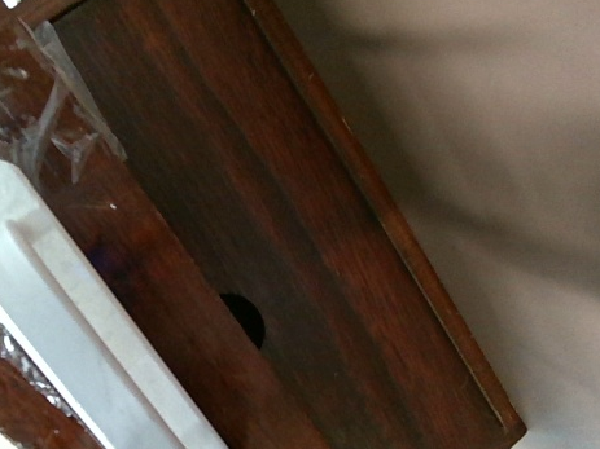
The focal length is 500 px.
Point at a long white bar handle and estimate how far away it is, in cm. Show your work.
Position in the image: (86, 360)
Edge pixels: (70, 405), (148, 341)
Span in the image = √((148 − 70)² + (405 − 341)²) = 101 px
Actual span ≈ 2.6 cm
Distance = focal length × actual span ÷ span in the image = 500 × 2.6 ÷ 101 = 12.9 cm
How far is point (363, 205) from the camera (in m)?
0.275
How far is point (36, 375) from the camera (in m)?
0.153
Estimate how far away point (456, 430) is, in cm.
31.3
